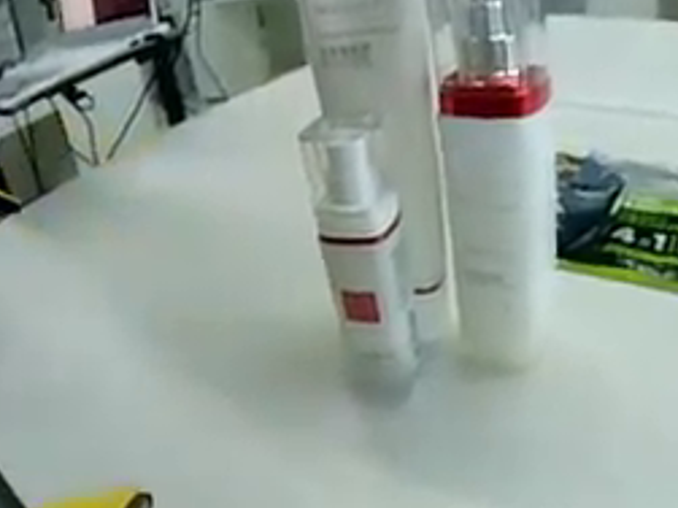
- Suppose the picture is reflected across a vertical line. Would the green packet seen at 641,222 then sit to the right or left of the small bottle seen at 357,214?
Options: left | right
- left
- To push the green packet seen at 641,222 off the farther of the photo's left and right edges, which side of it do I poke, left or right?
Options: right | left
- right
